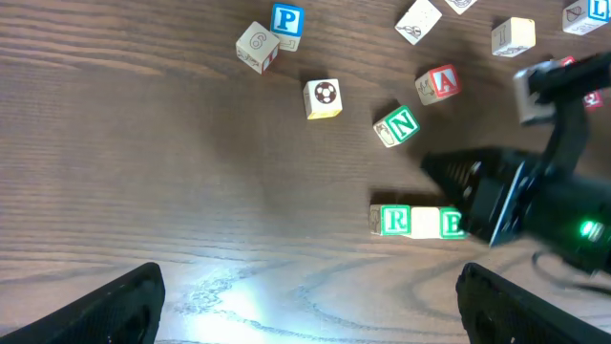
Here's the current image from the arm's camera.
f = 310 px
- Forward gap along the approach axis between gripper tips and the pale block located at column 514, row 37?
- 296 mm.
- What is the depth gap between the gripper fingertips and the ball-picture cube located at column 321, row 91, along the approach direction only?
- 227 mm.
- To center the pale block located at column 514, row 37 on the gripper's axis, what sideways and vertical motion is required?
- 226 mm to the right / 57 mm up.
